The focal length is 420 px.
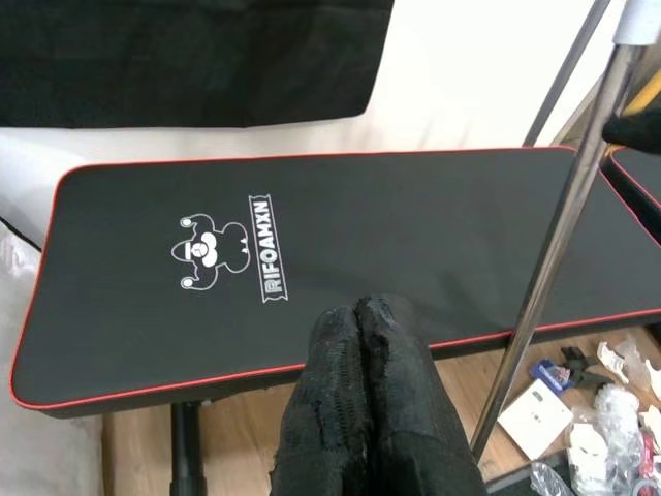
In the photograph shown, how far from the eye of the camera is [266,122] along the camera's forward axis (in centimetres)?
68.0

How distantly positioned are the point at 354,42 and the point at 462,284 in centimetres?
40.8

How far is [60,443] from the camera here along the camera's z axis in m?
0.56

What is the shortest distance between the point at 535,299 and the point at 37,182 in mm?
698

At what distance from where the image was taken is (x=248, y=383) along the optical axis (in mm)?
367

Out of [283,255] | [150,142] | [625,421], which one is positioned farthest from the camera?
[625,421]

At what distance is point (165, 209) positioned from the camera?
44.1 cm

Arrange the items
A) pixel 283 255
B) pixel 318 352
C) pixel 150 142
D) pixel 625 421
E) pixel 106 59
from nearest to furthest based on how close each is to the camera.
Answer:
pixel 318 352 → pixel 283 255 → pixel 106 59 → pixel 150 142 → pixel 625 421

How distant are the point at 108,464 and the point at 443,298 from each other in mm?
602

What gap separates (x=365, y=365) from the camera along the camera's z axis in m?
0.08

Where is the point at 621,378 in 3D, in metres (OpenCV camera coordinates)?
(0.619, 0.283, 0.892)

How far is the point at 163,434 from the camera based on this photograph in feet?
2.29

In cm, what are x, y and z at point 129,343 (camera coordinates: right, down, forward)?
(-17.5, 8.2, 35.5)

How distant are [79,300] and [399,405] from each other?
0.39 meters

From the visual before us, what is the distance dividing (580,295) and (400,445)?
48.5 centimetres

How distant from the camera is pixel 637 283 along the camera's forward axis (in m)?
0.49

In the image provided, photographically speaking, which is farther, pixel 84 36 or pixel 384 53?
pixel 384 53

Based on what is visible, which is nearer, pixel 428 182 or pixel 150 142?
pixel 428 182

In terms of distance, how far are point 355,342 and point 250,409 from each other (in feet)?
2.46

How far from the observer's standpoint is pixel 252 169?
49.3cm

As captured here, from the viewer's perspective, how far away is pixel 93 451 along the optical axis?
0.61 meters

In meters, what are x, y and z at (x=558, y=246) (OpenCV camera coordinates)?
(0.187, -0.001, 0.346)

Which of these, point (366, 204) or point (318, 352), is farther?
point (366, 204)
